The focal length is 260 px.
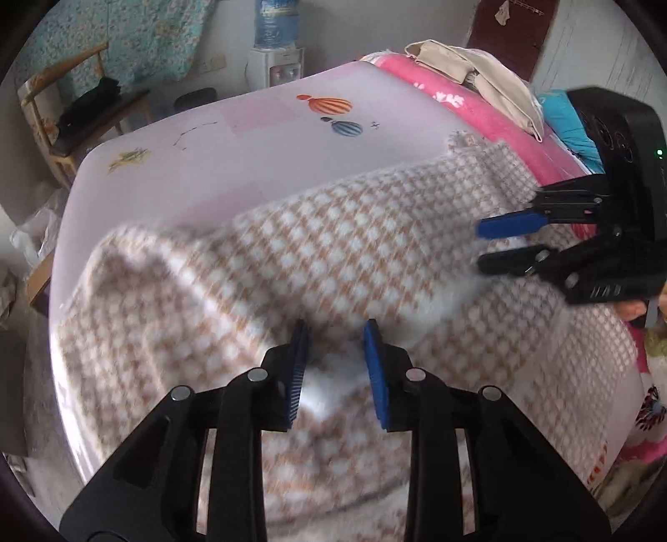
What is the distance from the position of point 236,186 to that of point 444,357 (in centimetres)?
21.8

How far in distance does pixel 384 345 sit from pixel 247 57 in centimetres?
172.6

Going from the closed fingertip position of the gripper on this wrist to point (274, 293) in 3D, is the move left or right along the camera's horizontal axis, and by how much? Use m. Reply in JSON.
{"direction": "left", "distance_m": 0.030}

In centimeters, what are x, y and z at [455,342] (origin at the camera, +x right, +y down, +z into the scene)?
(6.6, 4.2, 12.6)

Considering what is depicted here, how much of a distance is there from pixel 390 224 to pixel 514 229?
0.337 ft

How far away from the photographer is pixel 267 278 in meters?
0.128

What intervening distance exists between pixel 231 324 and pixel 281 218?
0.215 ft

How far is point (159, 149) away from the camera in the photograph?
0.813ft

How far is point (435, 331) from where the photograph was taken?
0.128 m

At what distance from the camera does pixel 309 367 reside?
111 millimetres

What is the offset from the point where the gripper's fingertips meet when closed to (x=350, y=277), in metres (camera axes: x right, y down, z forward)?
(0.008, -0.029, 0.001)

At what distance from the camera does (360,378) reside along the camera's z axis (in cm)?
11.4

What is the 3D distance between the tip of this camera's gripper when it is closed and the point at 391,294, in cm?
3.6

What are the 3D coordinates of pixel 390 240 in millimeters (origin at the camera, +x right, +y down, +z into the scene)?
(32, -15, 143)

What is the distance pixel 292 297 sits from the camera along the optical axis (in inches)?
4.95

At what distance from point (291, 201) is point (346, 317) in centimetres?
7.5

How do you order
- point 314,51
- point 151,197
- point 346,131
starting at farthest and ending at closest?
point 314,51 → point 346,131 → point 151,197

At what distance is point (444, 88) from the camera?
1.178ft

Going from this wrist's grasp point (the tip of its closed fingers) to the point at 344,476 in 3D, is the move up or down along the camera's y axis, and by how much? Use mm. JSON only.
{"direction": "down", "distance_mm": 58}

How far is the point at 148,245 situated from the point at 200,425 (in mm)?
113

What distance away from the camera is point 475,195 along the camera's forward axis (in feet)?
0.596

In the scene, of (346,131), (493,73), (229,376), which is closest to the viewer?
(229,376)

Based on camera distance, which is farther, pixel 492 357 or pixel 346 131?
pixel 346 131

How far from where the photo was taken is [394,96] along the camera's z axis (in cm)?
33.4

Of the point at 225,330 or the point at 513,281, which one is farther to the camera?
the point at 513,281

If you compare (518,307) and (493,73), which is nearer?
(518,307)

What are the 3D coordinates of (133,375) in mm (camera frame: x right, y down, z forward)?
(-118, 64, 105)
